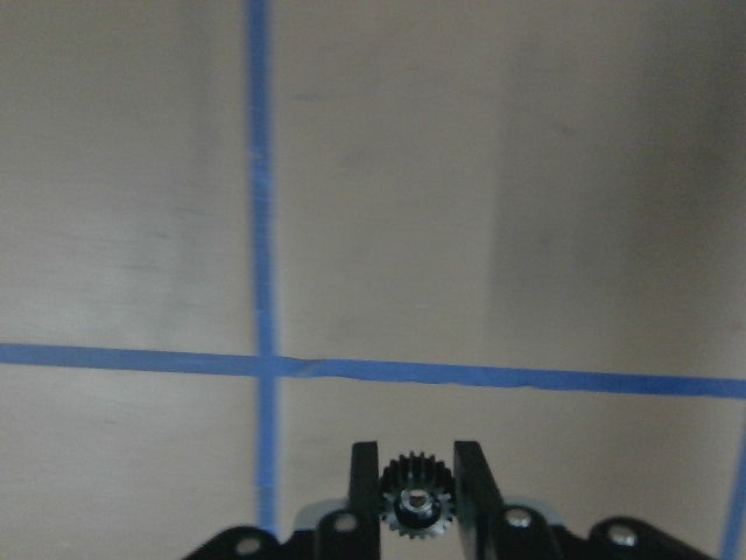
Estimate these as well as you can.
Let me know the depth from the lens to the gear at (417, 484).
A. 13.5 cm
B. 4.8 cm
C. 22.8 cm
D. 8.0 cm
A. 13.5 cm
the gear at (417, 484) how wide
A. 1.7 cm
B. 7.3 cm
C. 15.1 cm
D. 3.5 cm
A. 1.7 cm
